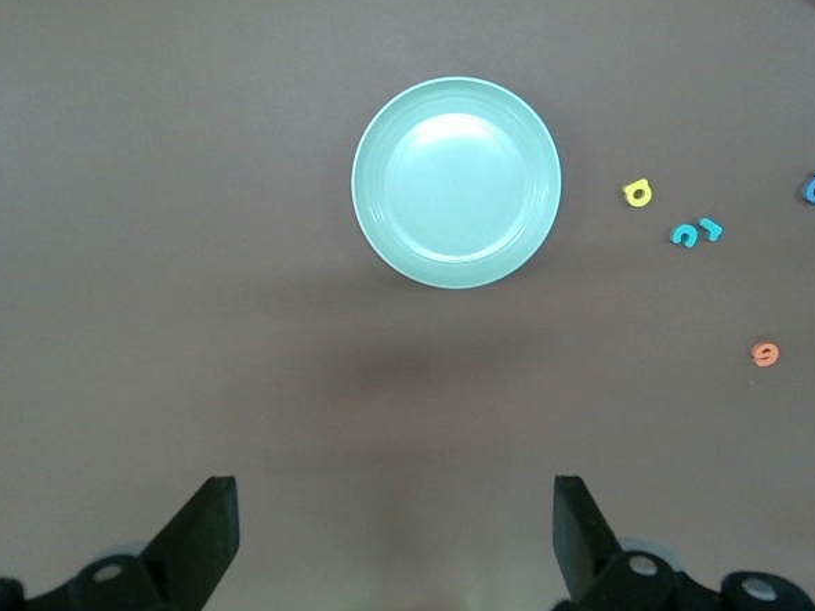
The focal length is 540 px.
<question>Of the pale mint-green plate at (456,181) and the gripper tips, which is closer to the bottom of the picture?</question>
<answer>the gripper tips</answer>
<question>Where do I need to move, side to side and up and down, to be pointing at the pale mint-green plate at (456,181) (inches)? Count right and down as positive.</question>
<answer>(1.4, -5.2)</answer>
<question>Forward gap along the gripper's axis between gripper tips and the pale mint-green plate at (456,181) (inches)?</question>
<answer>14.6</answer>
